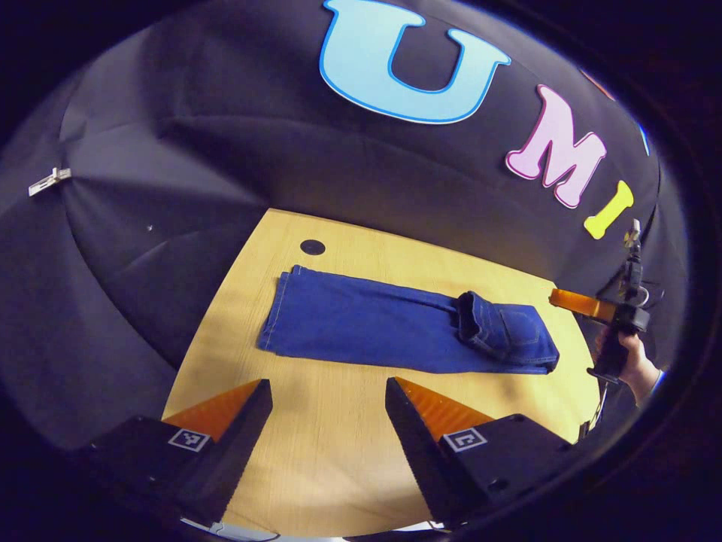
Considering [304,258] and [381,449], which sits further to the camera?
[304,258]

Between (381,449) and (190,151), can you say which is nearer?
(381,449)

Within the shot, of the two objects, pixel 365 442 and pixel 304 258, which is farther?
pixel 304 258

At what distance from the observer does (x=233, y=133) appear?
0.320 meters

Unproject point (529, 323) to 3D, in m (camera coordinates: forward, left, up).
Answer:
(0.492, -0.435, -0.145)

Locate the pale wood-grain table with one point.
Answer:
[330, 467]

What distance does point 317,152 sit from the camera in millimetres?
382

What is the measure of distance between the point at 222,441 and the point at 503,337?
0.515 metres

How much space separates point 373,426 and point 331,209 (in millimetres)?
483

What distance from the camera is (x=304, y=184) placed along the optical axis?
1.495 ft

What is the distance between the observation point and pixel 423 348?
0.366 metres

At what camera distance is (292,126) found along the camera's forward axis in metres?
0.327

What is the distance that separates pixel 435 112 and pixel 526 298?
60.6cm

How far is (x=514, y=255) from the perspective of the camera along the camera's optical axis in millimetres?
635

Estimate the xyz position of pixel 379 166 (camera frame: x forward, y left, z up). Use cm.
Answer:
(41.4, -4.0, 22.1)

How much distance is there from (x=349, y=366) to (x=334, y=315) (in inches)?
3.74

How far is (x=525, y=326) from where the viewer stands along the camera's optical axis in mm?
476

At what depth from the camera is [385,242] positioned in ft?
1.916
